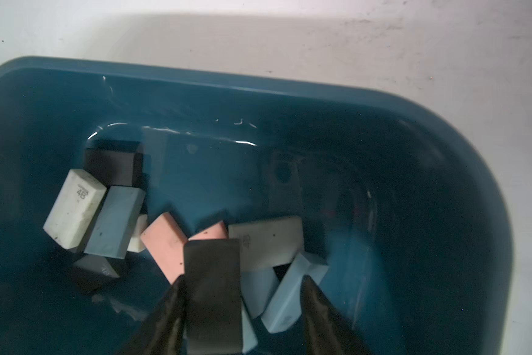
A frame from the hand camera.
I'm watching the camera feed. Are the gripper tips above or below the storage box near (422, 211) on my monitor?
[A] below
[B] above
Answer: [A] below
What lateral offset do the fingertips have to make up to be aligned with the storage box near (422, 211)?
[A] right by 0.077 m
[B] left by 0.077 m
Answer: [A] right by 0.077 m
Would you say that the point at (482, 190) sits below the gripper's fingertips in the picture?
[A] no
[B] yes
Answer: [A] no
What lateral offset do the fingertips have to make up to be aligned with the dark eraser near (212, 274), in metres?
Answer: Left by 0.012 m.
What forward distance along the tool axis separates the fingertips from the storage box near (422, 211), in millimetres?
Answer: 10 mm.
